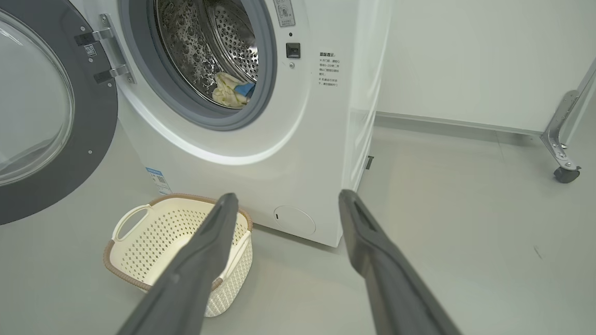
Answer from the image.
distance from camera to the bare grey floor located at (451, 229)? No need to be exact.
The bare grey floor located at (451, 229) sits about 68 cm away.
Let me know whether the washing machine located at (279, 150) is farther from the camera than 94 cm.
no
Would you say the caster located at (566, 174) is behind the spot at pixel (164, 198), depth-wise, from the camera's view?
yes
